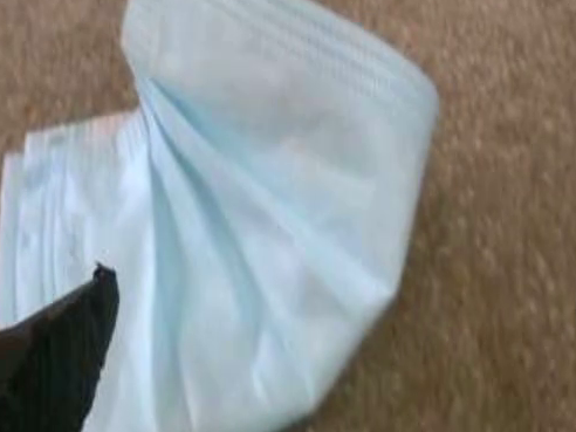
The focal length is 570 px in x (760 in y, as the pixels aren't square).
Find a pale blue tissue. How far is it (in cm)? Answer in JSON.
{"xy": [235, 258], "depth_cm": 14.5}
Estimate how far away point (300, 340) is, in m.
0.138
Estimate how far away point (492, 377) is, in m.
0.144
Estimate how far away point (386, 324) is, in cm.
15.2
